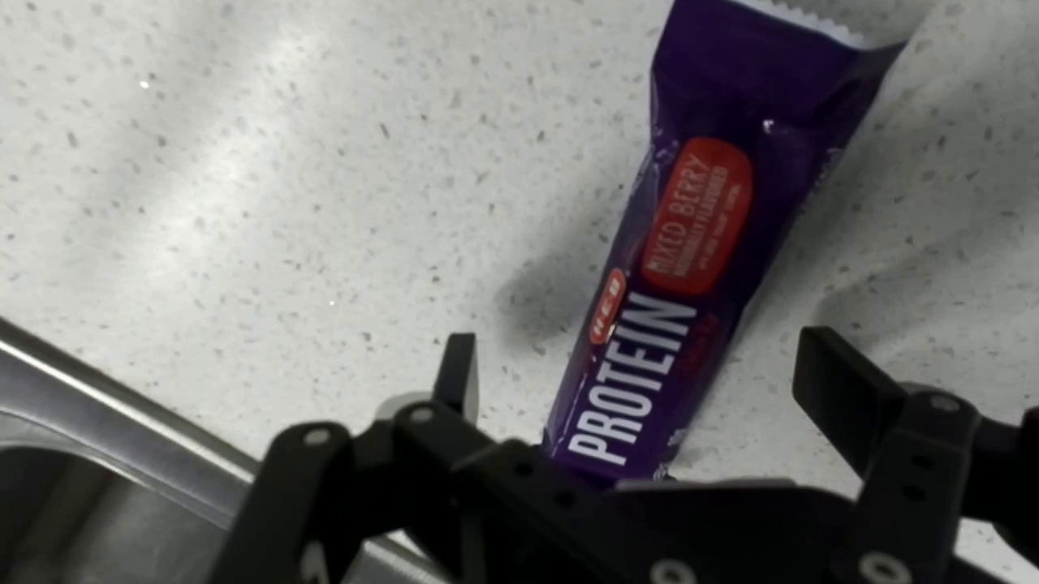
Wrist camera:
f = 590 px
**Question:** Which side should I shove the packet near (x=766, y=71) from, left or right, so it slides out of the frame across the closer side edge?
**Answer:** Left

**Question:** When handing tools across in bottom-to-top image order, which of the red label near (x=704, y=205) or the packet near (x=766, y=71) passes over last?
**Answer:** The packet

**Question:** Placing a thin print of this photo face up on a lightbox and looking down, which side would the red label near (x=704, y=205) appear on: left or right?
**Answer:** Right

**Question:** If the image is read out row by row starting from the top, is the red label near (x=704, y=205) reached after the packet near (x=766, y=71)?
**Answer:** Yes

